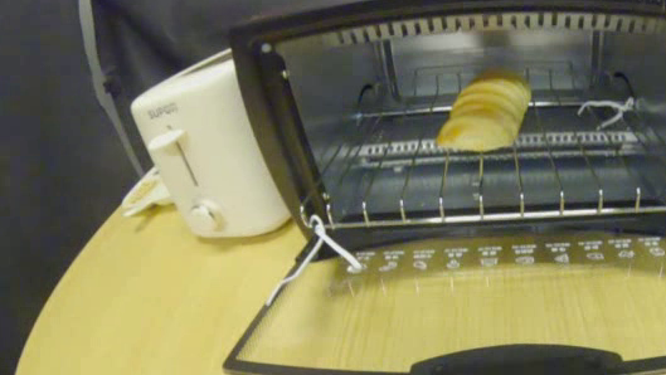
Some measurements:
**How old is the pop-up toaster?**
Can't tell from the photo.

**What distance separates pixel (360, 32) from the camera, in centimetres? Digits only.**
18.9

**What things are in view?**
Toaster oven, wire rack, bread-like item, white toaster, white ties, table.

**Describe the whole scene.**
A toaster oven stands with its glass door folded down on a light wood-coloured table, and a yellowish-brown, ridged item that looks like bread rests on its wire rack. To the left is a white pop-up toaster, with a pale object partly hidden behind it. The background on the left is dark.

